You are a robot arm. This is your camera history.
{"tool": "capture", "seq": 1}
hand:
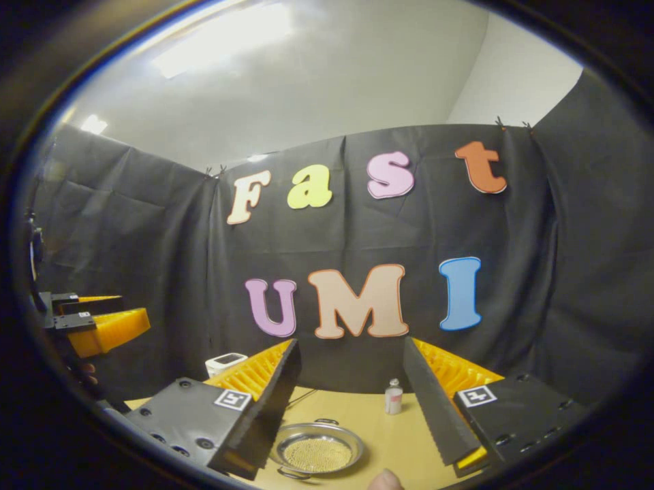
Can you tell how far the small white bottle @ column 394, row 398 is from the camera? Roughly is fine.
Around 0.51 metres.

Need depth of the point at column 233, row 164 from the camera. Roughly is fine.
Somewhere near 1.28 metres.

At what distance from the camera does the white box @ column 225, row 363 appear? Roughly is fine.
That's 0.73 metres.

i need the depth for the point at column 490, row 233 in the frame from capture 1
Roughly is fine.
Somewhere near 0.61 metres.

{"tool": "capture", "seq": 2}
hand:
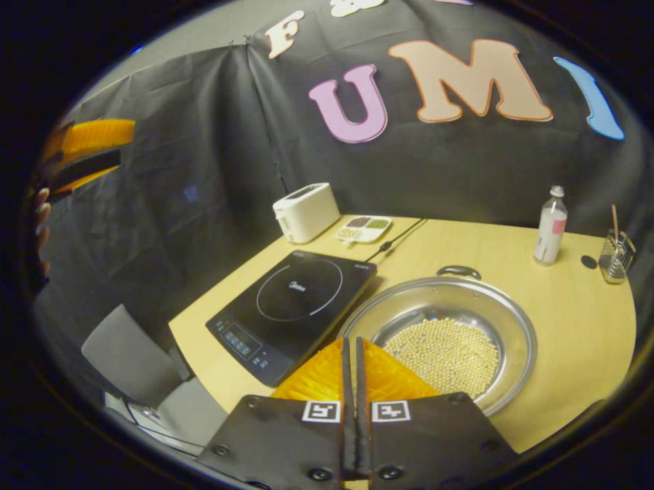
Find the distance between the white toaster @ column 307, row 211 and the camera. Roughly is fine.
0.66 metres or so.

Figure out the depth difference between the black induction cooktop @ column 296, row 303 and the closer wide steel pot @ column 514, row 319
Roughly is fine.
Approximately 0.17 metres.

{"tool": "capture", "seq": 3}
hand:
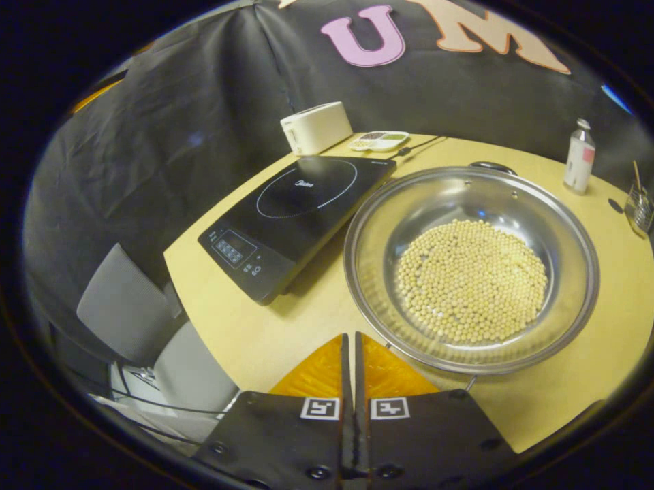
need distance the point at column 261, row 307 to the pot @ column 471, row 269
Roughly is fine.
It's about 0.26 metres.

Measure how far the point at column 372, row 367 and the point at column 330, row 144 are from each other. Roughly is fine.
They're about 0.65 metres apart.

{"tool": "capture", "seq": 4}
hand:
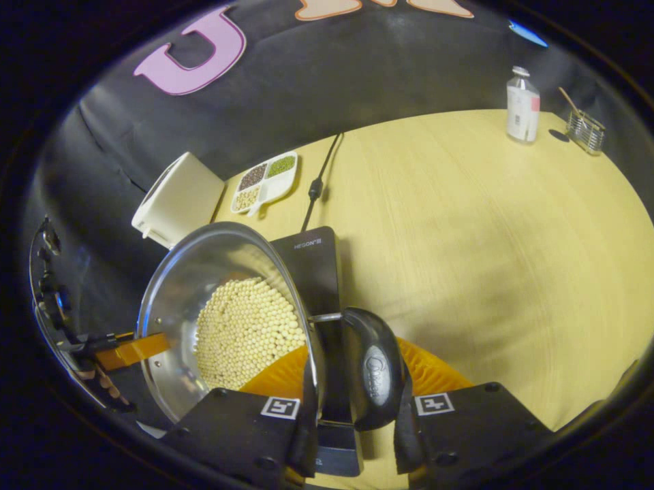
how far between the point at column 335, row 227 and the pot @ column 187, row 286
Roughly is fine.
Best guess: 0.22 metres.

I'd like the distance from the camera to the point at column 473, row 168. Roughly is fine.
Approximately 0.25 metres.

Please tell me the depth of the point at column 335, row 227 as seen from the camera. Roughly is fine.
Somewhere near 0.30 metres.

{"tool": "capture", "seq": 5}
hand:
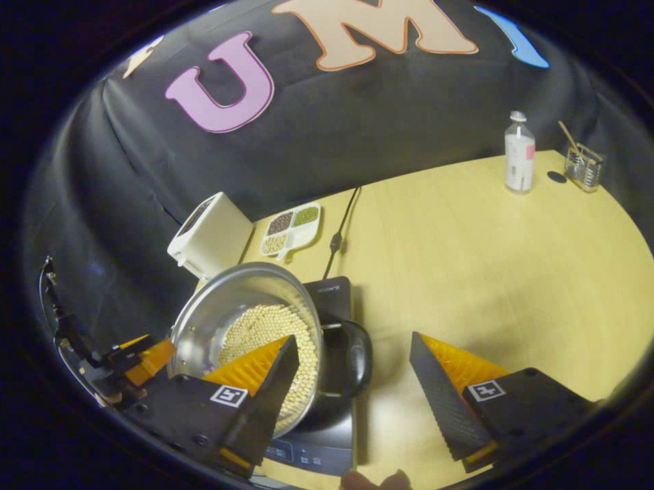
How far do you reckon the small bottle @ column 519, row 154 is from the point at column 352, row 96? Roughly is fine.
0.35 metres or so.

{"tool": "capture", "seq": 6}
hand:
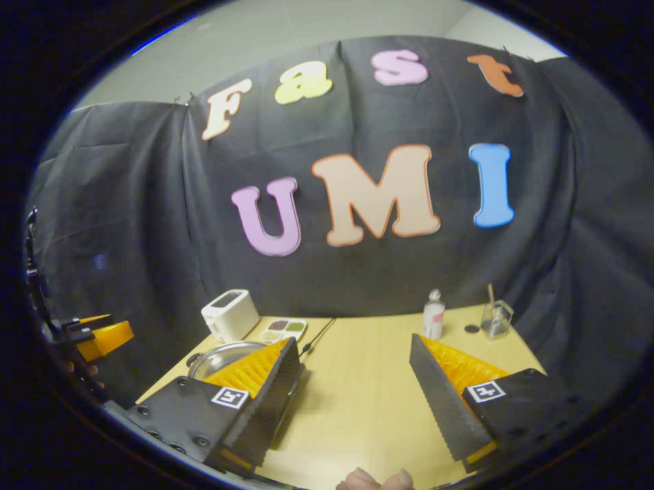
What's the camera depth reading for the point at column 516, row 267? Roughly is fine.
It's roughly 0.55 metres from the lens.

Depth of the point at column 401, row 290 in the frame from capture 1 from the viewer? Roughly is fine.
Maybe 0.70 metres.

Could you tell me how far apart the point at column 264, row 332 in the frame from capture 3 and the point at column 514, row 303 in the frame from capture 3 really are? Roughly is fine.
roughly 0.28 metres

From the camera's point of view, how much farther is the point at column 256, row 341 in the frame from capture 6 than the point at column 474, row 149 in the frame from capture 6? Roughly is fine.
Just about 0.19 metres.

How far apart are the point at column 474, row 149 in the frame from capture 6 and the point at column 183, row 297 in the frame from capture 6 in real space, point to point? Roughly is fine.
Close to 1.23 metres.

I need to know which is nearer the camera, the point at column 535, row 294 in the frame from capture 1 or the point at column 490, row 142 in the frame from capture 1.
I'd say the point at column 535, row 294 in the frame from capture 1.

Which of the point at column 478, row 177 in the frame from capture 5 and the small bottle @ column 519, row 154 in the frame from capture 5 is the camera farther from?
The point at column 478, row 177 in the frame from capture 5, it's more distant.

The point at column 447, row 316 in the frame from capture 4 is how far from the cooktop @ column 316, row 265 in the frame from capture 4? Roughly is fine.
It comes to 0.14 metres.

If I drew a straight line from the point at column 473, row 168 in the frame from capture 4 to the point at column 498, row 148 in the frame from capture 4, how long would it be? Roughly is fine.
The distance is about 0.09 metres.

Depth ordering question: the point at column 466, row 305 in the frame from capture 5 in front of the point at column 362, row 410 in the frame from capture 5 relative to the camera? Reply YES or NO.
NO

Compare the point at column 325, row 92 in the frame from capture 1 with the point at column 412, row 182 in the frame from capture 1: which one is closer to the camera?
That would be the point at column 412, row 182 in the frame from capture 1.

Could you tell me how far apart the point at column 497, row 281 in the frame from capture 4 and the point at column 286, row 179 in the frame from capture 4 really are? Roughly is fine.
Best guess: 0.36 metres.

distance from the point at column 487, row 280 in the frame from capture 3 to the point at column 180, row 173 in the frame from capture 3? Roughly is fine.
About 0.94 metres, straight-line.

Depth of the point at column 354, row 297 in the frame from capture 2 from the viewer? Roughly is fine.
Looks like 0.35 metres.

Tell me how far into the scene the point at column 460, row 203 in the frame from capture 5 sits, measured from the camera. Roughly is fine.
Close to 0.36 metres.

